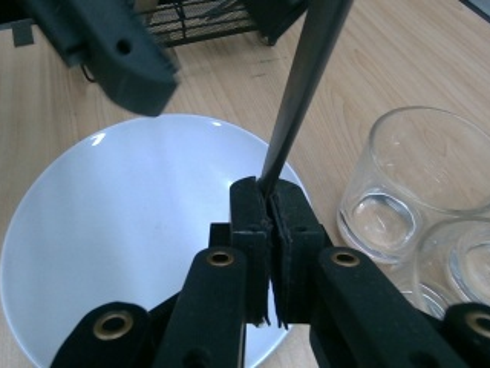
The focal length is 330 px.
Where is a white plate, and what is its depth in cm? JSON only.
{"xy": [120, 207], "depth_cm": 24.3}
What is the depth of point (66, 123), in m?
0.300
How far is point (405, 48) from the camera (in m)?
0.367
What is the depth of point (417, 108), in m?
0.196
